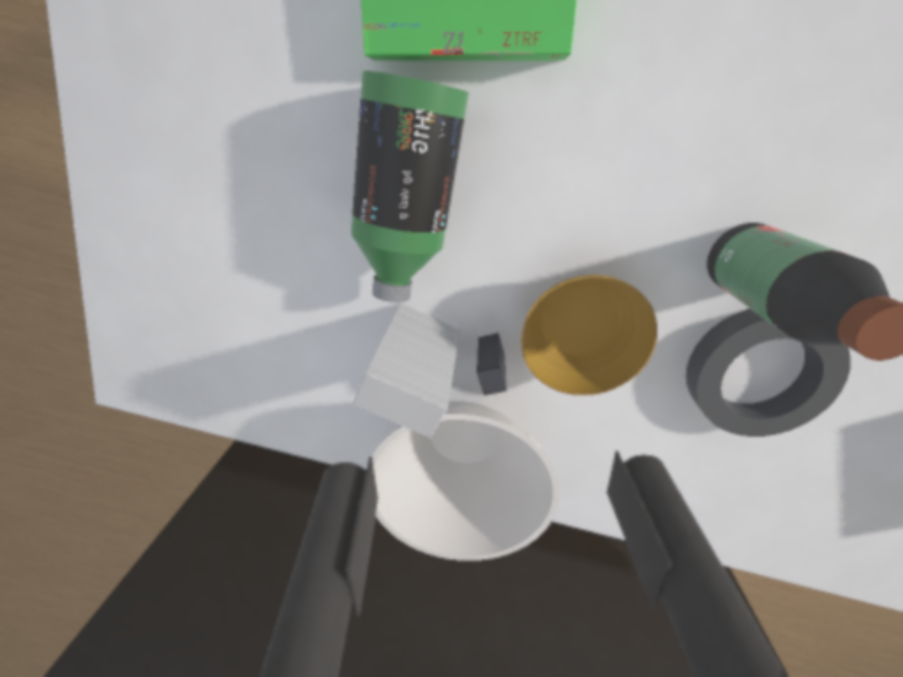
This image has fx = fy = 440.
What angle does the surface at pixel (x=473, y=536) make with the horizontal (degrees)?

67 degrees

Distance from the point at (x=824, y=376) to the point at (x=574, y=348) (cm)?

20 cm

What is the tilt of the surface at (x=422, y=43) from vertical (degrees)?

90 degrees

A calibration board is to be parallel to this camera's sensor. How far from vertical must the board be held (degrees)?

64 degrees

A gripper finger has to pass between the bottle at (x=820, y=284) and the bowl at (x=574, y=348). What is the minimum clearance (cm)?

5 cm

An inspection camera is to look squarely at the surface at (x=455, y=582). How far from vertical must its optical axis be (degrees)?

90 degrees

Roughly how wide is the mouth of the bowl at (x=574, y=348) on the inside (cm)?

10 cm

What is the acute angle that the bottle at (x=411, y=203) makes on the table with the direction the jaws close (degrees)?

79 degrees

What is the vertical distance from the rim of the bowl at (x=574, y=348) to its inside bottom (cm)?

4 cm

